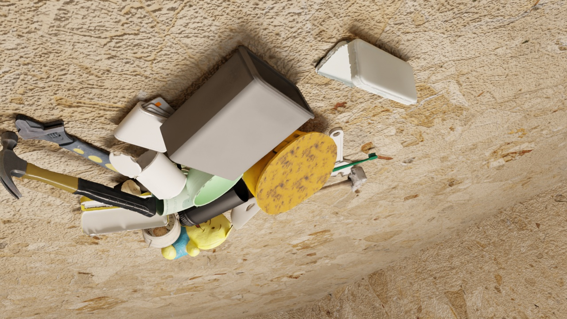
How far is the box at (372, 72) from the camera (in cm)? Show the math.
Opposite edges: (319, 62), (417, 100)
Actual size ≈ 21.2 cm
Size in the image = √((417 − 319)² + (100 − 62)²) = 105 px
Focal length ≈ 410 px
Distance = focal length × actual size / size in the image = 410 × 21.2 / 105 = 82.8 cm
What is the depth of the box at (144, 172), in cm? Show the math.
Opposite edges: (111, 152), (177, 195)
Actual size ≈ 16.4 cm
Size in the image = √((177 − 111)² + (195 − 152)²) = 79 px
Distance = focal length × actual size / size in the image = 410 × 16.4 / 79 = 85.1 cm
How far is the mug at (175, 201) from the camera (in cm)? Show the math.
Opposite edges: (182, 169), (182, 210)
Actual size ≈ 10.1 cm
Size in the image = 210 − 169 = 41 px
Distance = focal length × actual size / size in the image = 410 × 10.1 / 41 = 101.0 cm
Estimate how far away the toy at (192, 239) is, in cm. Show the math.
Opposite edges: (161, 249), (232, 227)
Actual size ≈ 21.6 cm
Size in the image = √((232 − 161)² + (249 − 227)²) = 74 px
Distance = focal length × actual size / size in the image = 410 × 21.6 / 74 = 119.7 cm
